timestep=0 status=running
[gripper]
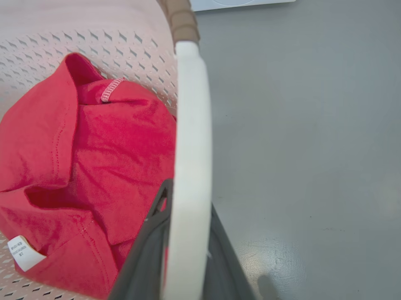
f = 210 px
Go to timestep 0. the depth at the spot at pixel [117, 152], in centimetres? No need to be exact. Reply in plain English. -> Seen from the camera, the spot at pixel [117, 152] lies at a depth of 16 cm.
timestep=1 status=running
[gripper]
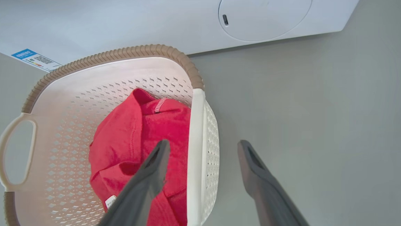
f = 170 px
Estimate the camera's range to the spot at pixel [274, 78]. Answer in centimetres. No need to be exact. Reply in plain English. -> In camera coordinates, the spot at pixel [274, 78] has a depth of 26 cm.
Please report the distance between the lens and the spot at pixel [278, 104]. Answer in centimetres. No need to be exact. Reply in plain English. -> From the viewpoint of this photo, the spot at pixel [278, 104] is 25 cm away.
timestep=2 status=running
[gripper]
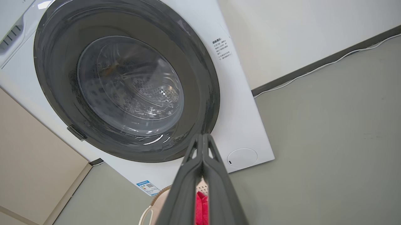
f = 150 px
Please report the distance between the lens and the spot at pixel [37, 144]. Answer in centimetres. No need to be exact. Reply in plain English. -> Seen from the camera, the spot at pixel [37, 144] lies at a depth of 86 cm.
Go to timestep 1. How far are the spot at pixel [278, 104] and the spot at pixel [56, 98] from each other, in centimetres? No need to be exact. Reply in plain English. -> The actual distance between the spot at pixel [278, 104] and the spot at pixel [56, 98] is close to 32 cm.
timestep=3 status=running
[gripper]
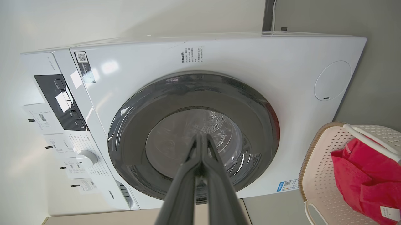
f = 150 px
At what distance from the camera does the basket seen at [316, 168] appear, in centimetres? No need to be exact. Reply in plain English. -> The basket seen at [316, 168] lies at roughly 41 cm from the camera.
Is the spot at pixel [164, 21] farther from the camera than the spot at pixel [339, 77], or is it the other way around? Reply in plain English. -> Checking the spot at pixel [164, 21] against the spot at pixel [339, 77], the farther from the camera turns out to be the spot at pixel [164, 21].
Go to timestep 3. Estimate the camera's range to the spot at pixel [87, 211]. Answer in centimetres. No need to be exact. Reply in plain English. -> The spot at pixel [87, 211] lies at roughly 115 cm from the camera.
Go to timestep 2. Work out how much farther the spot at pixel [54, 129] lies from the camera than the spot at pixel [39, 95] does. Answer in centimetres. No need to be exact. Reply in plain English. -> Along the viewing axis, the spot at pixel [54, 129] lies beyond the spot at pixel [39, 95] by 51 cm.
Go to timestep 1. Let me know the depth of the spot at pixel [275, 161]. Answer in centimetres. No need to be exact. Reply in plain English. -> The camera is separated from the spot at pixel [275, 161] by 24 cm.
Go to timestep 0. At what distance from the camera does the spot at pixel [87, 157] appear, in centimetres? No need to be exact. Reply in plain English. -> The distance from the camera to the spot at pixel [87, 157] is 15 cm.
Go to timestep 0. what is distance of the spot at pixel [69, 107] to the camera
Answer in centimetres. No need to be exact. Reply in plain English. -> The camera sees the spot at pixel [69, 107] at a depth of 14 cm.
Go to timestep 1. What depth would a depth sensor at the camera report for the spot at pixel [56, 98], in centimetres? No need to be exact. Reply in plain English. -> The estimated depth of the spot at pixel [56, 98] from the camera is 23 cm.
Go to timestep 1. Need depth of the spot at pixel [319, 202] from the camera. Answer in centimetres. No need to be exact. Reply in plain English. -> The picture puts the spot at pixel [319, 202] at a depth of 21 cm.
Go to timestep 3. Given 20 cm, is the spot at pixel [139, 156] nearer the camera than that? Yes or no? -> no
